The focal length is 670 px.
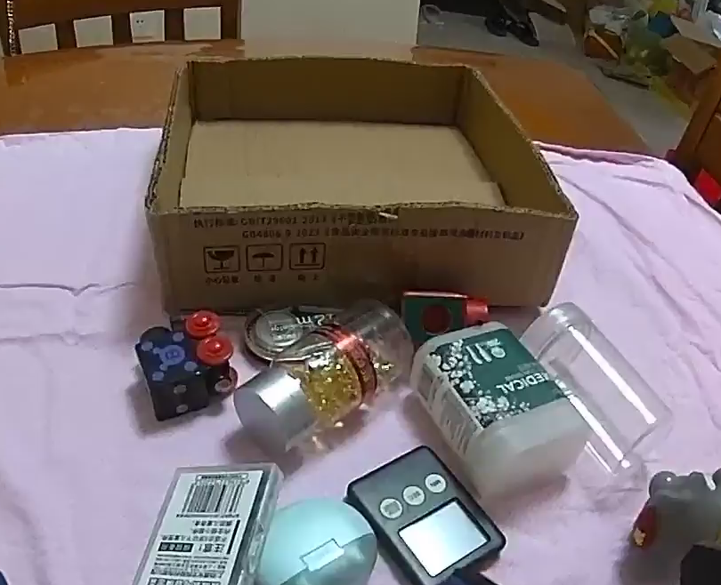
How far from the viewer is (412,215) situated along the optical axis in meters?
0.367

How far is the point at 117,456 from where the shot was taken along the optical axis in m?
0.309

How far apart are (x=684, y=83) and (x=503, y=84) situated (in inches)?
110.24

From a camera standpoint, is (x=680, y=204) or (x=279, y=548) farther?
(x=680, y=204)

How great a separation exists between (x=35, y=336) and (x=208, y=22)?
2.085 m

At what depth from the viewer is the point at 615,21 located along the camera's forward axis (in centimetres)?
339.2

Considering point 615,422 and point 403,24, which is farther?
point 403,24

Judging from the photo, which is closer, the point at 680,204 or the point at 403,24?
the point at 680,204

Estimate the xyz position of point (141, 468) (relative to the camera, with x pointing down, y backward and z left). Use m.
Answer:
(0.086, -0.306, 0.108)

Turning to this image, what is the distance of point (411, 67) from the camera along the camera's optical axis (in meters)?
0.561

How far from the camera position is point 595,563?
0.980ft

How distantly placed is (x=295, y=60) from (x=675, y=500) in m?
0.440

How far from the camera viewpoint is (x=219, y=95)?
549mm

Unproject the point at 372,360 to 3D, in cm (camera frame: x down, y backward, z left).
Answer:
(3.4, -33.1, -0.6)

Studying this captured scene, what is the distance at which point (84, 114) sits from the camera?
58.8 centimetres

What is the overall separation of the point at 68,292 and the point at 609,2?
153.30 inches

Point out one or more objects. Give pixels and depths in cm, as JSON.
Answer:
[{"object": "white card case", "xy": [202, 557], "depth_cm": 25.3}, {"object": "mint egg-shaped case", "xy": [313, 555], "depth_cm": 26.1}]

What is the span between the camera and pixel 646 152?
2.202 feet
